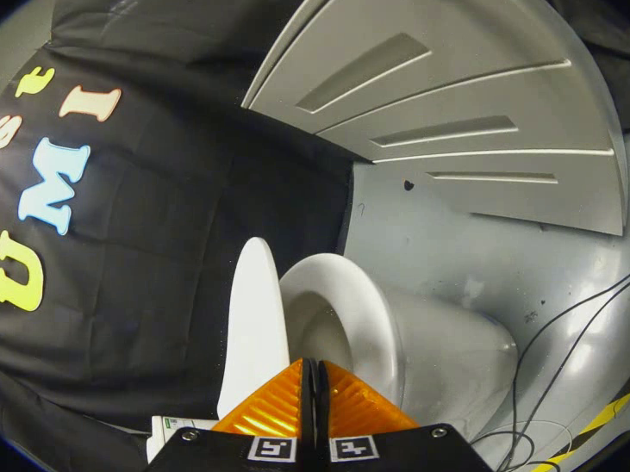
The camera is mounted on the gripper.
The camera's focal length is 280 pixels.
The depth of point (333, 192) is 130.7 centimeters.
The image puts point (179, 112) at a depth of 96.8 centimeters.
From the lens, point (155, 315) is about 89.5 centimeters away.
